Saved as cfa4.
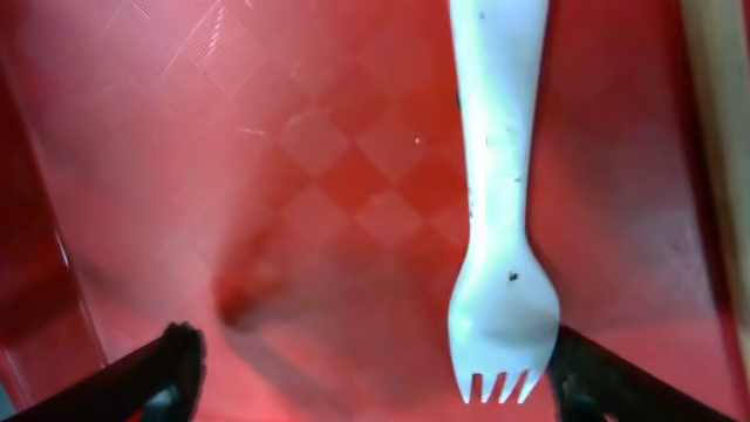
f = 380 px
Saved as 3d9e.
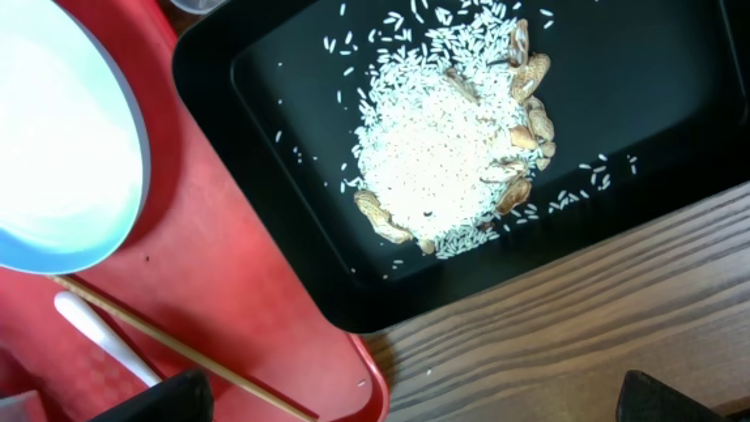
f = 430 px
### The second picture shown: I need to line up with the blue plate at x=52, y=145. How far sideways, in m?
0.230 left

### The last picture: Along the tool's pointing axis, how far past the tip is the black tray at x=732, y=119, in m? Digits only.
0.158

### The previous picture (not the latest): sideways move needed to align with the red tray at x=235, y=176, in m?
0.031 left

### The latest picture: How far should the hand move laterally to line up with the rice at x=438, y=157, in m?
0.013 right

